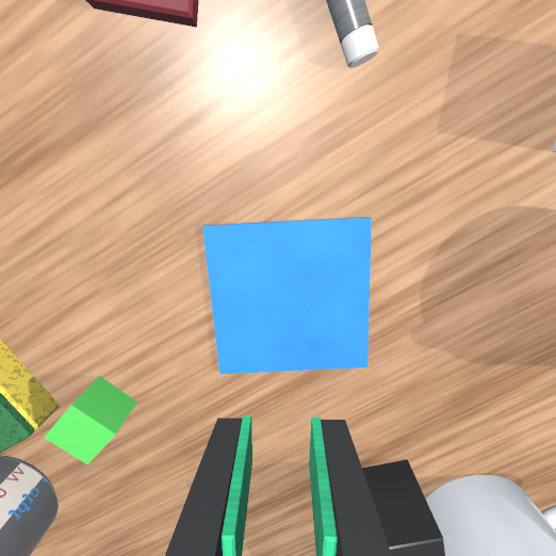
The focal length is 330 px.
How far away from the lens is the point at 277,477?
0.758ft

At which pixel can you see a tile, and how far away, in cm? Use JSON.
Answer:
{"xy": [290, 294], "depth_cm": 19.1}

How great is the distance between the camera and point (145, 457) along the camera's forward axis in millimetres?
227

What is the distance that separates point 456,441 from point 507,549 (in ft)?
0.191

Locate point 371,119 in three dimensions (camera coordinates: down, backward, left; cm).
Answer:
(-8.0, -16.8, -4.7)

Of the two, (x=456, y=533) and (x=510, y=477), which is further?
(x=510, y=477)

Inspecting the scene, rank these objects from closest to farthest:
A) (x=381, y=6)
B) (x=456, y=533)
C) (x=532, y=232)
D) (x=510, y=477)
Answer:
(x=381, y=6)
(x=532, y=232)
(x=456, y=533)
(x=510, y=477)

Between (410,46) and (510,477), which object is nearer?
(410,46)

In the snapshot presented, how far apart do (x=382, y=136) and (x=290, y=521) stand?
0.267 m

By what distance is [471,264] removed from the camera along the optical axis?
0.616 ft

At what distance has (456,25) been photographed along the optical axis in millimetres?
157

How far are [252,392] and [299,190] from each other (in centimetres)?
12.9

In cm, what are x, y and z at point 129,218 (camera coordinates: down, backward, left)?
(-3.2, -18.4, 8.1)

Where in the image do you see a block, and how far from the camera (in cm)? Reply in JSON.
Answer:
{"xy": [92, 421], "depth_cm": 18.5}

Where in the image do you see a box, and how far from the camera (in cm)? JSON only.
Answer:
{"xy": [407, 522], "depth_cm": 18.5}

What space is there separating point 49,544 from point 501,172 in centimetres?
39.6

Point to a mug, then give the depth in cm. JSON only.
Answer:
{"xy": [503, 533], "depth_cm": 19.1}

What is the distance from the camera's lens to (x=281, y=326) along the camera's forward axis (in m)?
0.197

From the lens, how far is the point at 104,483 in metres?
0.234

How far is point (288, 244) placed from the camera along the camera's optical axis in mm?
183

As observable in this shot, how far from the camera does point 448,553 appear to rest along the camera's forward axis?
0.657ft
